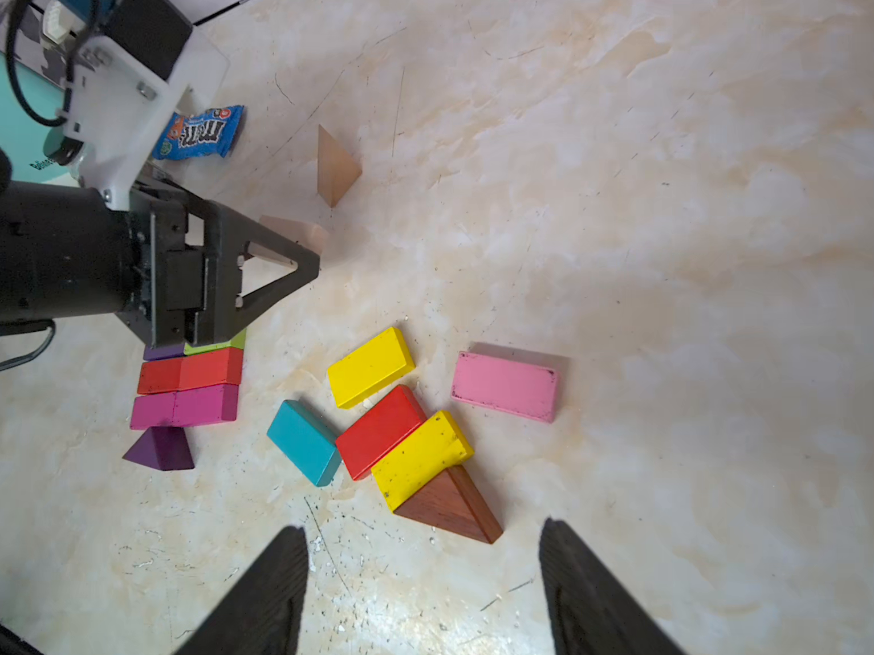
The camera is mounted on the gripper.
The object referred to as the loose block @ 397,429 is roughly 6 centimetres long.
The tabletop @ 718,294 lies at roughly 21 centimetres from the camera.
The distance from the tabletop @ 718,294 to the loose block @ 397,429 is 20 centimetres.
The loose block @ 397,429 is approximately 3 centimetres in width.
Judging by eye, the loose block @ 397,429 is 25 centimetres from the camera.
